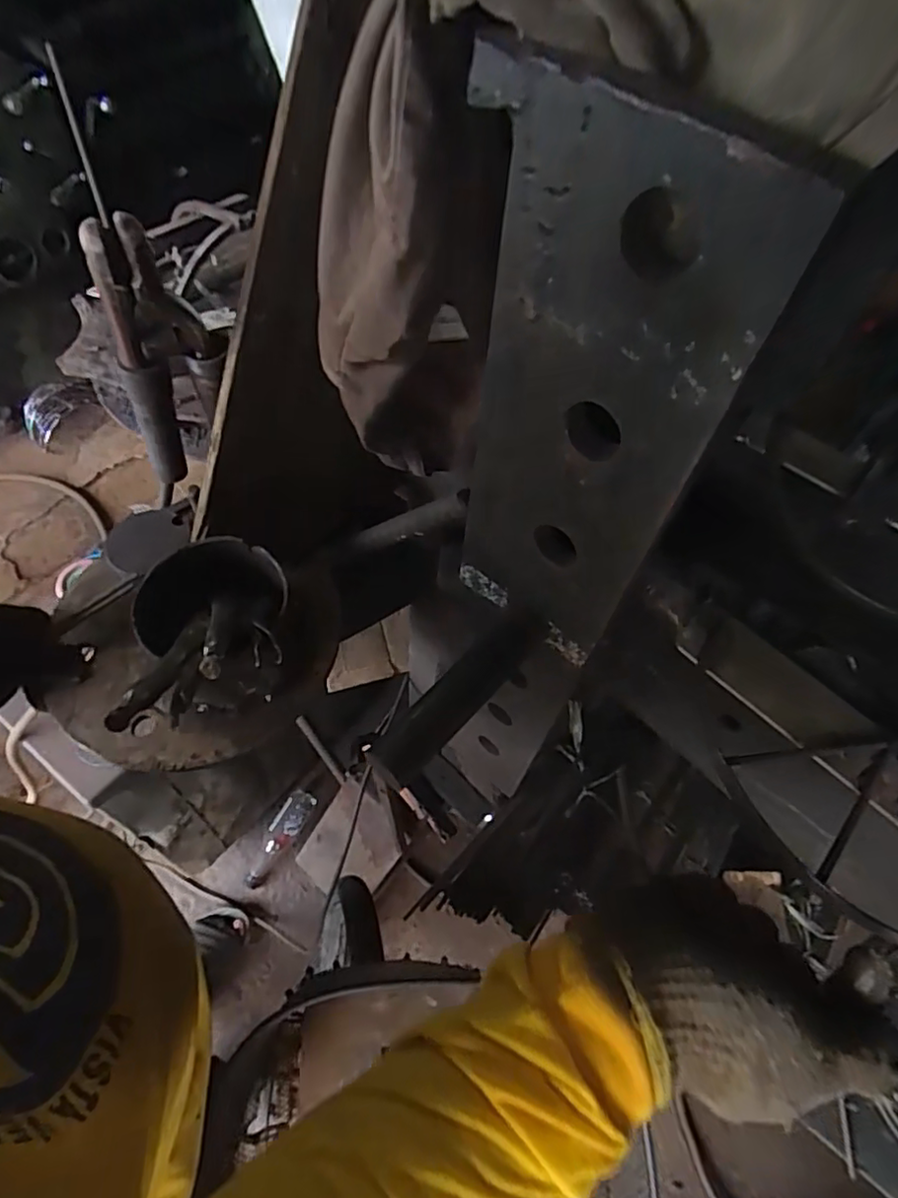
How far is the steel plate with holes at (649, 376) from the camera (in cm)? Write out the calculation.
Opposite edges: (574, 67), (574, 664)
Actual span ≈ 32.3 cm
Span in the image = 664 - 67 = 597 px
Focal length ≈ 610 px
Depth = focal length × actual span / span in the image = 610 × 32.3 / 597 = 33.0 cm
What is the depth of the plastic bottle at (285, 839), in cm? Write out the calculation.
Opposite edges: (310, 793), (246, 886)
Actual span ≈ 22.7 cm
Span in the image = √((310 - 246)² + (886 - 793)²) = 113 px
Depth = focal length × actual span / span in the image = 610 × 22.7 / 113 = 122.5 cm
